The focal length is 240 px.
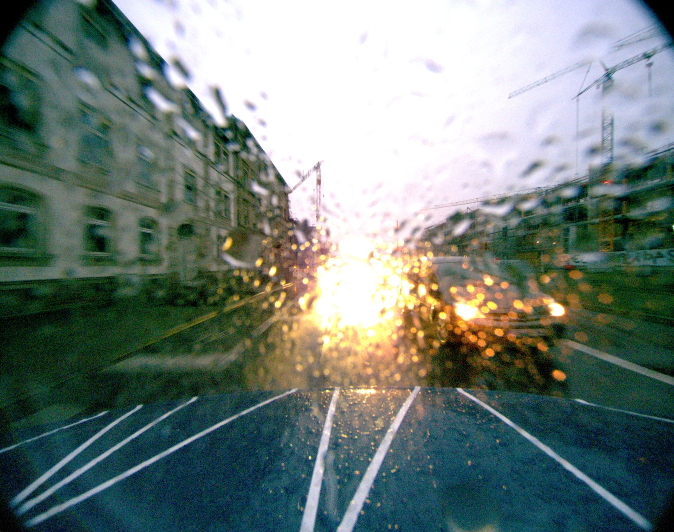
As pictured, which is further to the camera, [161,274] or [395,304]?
[161,274]

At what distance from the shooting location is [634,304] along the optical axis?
744 centimetres

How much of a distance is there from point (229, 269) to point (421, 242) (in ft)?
76.7

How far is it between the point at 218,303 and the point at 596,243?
62.0 metres

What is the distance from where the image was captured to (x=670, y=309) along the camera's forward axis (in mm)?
6670

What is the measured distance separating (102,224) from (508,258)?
87.5 meters

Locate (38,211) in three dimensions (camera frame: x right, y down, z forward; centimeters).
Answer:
(-976, -186, 770)

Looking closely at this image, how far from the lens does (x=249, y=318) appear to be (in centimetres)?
756

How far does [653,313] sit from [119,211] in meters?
18.5

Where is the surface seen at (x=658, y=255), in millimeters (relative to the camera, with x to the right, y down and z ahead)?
(39576, -1648, 29223)

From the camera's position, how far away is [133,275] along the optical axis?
1107cm

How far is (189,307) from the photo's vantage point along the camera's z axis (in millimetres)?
9010

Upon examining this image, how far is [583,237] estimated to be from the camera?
4548 centimetres

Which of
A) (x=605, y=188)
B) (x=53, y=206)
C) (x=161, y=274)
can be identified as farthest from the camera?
(x=605, y=188)

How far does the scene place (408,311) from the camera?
621 centimetres

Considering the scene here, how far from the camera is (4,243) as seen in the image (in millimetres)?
6819

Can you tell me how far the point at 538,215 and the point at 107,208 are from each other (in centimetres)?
7097

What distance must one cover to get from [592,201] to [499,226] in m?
26.4

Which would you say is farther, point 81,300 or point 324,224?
point 324,224

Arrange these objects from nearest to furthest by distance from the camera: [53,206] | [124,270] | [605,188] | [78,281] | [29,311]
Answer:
[29,311]
[53,206]
[78,281]
[124,270]
[605,188]

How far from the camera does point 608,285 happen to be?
14198 millimetres

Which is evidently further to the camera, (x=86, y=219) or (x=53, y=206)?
(x=86, y=219)

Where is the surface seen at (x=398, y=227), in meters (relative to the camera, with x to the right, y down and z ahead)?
(11.71, -7.86, 45.83)
